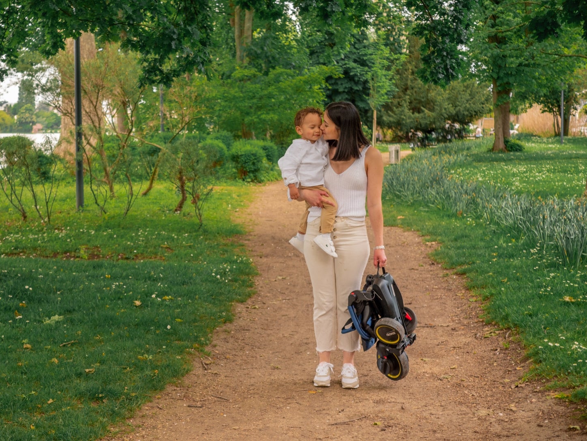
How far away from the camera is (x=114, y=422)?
402 centimetres

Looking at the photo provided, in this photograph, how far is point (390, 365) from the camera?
4.27m

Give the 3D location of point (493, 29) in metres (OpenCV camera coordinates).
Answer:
(6.08, -5.83, 21.02)

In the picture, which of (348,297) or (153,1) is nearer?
(348,297)

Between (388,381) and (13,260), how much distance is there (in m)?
5.82

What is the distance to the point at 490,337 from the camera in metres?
6.09

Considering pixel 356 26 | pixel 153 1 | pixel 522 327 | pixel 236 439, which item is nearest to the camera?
pixel 236 439

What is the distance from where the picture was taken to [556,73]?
2603 cm

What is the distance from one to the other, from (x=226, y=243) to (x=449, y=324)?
204 inches

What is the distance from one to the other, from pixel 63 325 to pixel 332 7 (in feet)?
20.2

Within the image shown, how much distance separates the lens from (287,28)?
980 inches

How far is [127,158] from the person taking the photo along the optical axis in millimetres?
12554

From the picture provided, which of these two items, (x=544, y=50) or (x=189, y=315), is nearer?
(x=189, y=315)

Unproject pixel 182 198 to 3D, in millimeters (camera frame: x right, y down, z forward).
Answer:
(-2172, -436, 13204)

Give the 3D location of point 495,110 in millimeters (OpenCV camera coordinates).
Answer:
(8589, -4707, 29411)

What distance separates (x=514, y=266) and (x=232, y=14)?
16.4 m

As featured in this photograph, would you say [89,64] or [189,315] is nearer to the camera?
[189,315]

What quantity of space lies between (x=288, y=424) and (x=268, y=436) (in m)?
0.21

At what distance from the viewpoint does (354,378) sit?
4731mm

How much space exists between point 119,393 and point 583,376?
3080mm

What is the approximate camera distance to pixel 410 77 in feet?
150

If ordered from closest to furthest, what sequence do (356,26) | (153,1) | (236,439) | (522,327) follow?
1. (236,439)
2. (522,327)
3. (153,1)
4. (356,26)

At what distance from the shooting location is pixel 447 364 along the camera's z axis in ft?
18.1
